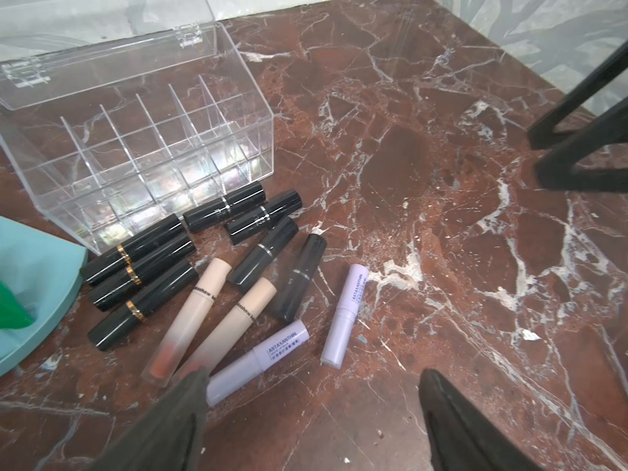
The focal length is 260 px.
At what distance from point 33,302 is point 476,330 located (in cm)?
36.5

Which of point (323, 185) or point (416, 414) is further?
point (323, 185)

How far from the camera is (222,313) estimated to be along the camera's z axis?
219 millimetres

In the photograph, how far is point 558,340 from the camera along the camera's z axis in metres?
0.245

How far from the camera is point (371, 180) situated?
0.999 feet

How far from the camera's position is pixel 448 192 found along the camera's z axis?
1.020ft

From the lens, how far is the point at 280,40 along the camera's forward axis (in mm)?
411

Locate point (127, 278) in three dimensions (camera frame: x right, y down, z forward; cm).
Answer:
(-14.4, 3.1, 20.3)

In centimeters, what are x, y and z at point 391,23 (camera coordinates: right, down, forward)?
(14.2, -36.2, 48.1)

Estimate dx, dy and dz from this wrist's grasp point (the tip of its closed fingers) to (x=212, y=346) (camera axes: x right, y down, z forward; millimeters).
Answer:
(-74, 26, 97)

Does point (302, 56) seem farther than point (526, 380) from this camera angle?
Yes

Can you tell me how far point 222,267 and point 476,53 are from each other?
1.812 ft

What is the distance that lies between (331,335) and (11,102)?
28.7 centimetres

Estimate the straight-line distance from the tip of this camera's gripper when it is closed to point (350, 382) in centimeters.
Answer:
13.0

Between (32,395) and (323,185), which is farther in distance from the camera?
(323,185)

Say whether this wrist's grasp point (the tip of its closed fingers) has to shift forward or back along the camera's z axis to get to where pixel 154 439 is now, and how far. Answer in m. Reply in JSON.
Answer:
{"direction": "back", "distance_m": 0.030}

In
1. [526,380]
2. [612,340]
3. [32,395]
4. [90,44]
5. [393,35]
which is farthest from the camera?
[393,35]

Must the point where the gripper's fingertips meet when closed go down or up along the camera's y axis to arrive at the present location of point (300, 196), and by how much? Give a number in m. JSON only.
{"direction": "up", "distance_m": 0.087}

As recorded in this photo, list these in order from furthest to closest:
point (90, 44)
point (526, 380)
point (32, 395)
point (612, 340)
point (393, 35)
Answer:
point (393, 35) > point (90, 44) > point (612, 340) > point (526, 380) > point (32, 395)

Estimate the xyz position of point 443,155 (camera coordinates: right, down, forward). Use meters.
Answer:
(0.166, -0.096, 0.339)

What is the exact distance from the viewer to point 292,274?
225 mm

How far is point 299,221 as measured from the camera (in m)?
0.269

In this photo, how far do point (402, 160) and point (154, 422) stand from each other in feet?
1.069

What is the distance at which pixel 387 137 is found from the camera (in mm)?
341

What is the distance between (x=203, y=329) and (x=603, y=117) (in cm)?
26.7

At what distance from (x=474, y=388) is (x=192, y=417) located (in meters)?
0.225

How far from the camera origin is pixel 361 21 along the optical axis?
471 mm
